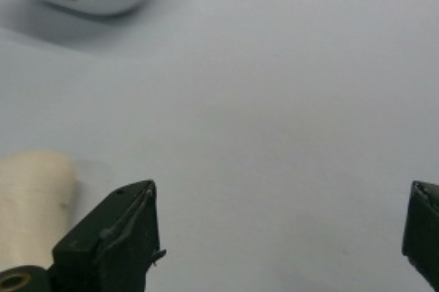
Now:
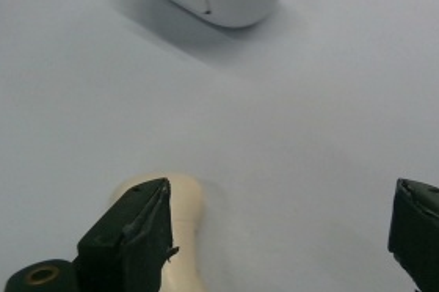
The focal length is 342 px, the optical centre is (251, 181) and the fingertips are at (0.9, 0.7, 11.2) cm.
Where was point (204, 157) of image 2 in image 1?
[82, 135]
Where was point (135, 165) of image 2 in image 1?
[6, 150]
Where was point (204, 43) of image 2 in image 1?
[81, 35]
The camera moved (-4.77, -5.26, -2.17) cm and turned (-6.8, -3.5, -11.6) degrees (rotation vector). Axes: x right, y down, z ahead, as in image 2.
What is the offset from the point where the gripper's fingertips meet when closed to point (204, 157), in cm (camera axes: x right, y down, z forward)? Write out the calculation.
Same point in image 1: (82, 135)
Lens distortion: small
Without the rotation = (82, 135) rotated by (6.8, 3.5, 11.6) degrees = (119, 64)
Disparity in y = 64 - 157 = -93 px
Pixels from centre = 64 - 181 = -117 px
Depth = (focal length * move down - pixels from centre * move ahead) / disparity = (342 * (-5.26) - (-117) * (-2.17)) / (-93) = (-1798.92 - 253.89) / (-93) = -2052.81 / (-93) = 22.1 cm
Right of the camera = (x - centre x) * depth / focal length = (204 - 251) * 22.1 / 342 = -3.0 cm
Down from the camera = (y - centre y) * depth / focal length = (157 - 181) * 22.1 / 342 = -1.6 cm
From the fingertips = (right, down, depth) - fingertips = (-3.0, -1.6, 22.1) - (0.9, 0.7, 11.2) = (-3.9, -2.3, 10.9) cm
If I closed now, would that point be between the fingertips? no
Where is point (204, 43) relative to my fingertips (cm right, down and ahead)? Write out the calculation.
Same point in image 1: (81, 35)
Lens distortion: small
Without the rotation = (81, 35) rotated by (6.8, 3.5, 11.6) degrees = (134, -42)
Disparity in y = -42 - 43 = -85 px
Pixels from centre = -42 - 181 = -223 px
Depth = (focal length * move down - pixels from centre * move ahead) / disparity = (342 * (-5.26) - (-223) * (-2.17)) / (-85) = (-1798.92 - 483.91) / (-85) = -2282.83 / (-85) = 26.9 cm
Right of the camera = (x - centre x) * depth / focal length = (204 - 251) * 26.9 / 342 = -3.7 cm
Down from the camera = (y - centre y) * depth / focal length = (43 - 181) * 26.9 / 342 = -10.9 cm
From the fingertips = (right, down, depth) - fingertips = (-3.7, -10.9, 26.9) - (0.9, 0.7, 11.2) = (-4.6, -11.6, 15.7) cm
If I closed now, would that point be between the fingertips? no
